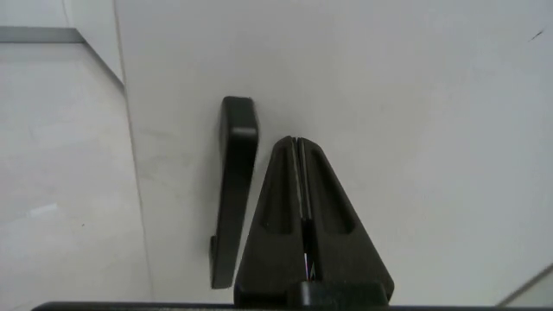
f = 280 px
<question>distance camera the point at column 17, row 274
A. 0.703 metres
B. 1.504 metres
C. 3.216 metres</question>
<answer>A</answer>
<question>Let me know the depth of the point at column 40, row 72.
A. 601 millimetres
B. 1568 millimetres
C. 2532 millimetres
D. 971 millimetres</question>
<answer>B</answer>
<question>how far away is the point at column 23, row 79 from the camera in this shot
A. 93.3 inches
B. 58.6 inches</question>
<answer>B</answer>
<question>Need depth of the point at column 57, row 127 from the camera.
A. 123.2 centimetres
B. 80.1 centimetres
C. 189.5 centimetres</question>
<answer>A</answer>
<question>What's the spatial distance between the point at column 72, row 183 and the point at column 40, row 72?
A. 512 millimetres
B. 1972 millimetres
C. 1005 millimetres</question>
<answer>C</answer>
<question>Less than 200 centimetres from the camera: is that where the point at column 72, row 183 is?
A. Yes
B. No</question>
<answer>A</answer>
